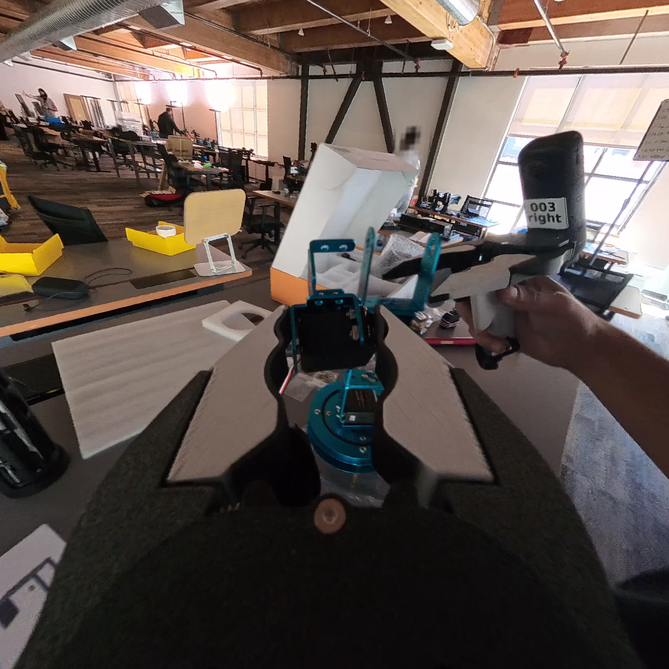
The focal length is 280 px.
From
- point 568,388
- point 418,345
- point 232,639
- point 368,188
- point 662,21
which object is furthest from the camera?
point 662,21

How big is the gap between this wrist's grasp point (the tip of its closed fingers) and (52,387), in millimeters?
501

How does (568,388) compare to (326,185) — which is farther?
(568,388)

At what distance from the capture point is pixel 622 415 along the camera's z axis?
0.853 feet

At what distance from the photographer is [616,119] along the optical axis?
13.846 feet

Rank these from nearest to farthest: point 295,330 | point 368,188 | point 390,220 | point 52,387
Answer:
point 295,330
point 52,387
point 368,188
point 390,220

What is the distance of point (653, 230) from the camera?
432.6 centimetres

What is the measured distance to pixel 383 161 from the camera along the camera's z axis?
0.601 m

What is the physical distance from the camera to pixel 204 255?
1.585 metres

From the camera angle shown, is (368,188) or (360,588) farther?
(368,188)

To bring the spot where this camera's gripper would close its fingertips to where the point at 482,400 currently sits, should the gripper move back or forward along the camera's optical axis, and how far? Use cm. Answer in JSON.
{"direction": "back", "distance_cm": 7.2}

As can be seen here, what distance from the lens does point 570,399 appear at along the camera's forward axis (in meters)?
0.534

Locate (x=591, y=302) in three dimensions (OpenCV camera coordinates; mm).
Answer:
(1715, -211, 1876)

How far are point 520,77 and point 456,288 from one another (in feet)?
22.475

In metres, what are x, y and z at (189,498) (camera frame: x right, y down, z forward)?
(-0.030, 0.034, 0.058)

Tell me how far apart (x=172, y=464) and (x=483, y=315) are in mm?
250

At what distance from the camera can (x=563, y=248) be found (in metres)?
0.236

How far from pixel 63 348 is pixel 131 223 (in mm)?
4965

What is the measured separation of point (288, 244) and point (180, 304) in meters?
0.289

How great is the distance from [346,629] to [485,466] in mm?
43

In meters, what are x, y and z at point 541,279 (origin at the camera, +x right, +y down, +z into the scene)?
(0.192, -0.051, 0.261)

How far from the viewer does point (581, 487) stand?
156.2 cm

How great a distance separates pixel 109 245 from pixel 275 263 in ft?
4.745

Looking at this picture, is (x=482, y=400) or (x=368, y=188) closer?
(x=482, y=400)

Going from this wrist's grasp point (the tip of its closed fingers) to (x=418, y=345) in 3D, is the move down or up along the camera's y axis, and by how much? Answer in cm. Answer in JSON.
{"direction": "down", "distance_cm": 1.8}

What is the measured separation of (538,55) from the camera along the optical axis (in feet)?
14.600

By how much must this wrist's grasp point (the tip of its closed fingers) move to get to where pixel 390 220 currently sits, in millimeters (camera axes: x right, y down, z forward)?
(595, -1203, 2833)
